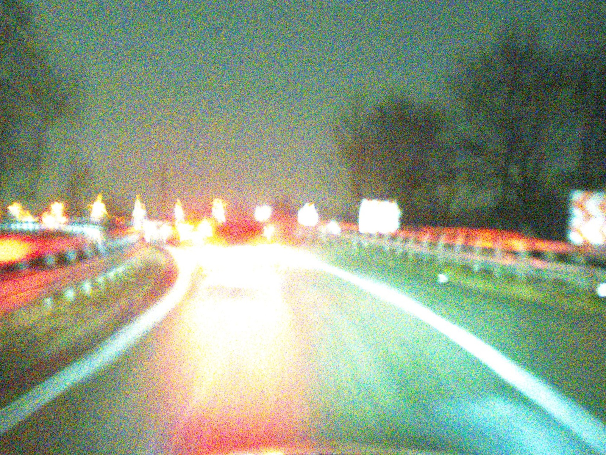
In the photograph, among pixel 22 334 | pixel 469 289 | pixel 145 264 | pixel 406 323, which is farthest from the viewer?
pixel 145 264

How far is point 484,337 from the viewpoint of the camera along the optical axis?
802 centimetres

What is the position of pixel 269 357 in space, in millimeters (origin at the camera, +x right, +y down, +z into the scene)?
(-385, 1427, 7091)

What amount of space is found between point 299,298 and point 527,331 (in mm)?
4955

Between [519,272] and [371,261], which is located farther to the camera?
[371,261]

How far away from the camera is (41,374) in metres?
6.43

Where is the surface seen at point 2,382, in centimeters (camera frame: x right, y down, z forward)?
(-290, 143, 602)

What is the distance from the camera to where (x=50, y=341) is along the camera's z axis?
790 cm

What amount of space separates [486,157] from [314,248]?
11.3 meters

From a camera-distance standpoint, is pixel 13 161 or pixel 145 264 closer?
pixel 145 264

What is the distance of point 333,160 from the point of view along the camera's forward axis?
1106 inches

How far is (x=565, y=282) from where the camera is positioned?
12980 millimetres

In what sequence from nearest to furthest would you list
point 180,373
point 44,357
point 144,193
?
point 180,373, point 44,357, point 144,193

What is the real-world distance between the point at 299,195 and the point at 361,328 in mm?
26495

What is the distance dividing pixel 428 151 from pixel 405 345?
20946 mm

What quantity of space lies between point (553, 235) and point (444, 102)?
19.3 metres

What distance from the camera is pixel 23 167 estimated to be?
29.3 meters

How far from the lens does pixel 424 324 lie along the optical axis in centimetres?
941

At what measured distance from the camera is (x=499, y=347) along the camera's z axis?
747cm

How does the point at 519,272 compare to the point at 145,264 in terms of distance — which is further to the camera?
the point at 145,264

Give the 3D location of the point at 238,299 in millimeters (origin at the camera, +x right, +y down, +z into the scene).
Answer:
(-1322, 1404, 12537)

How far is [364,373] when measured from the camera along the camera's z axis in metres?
6.40

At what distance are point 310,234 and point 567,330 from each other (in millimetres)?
26784
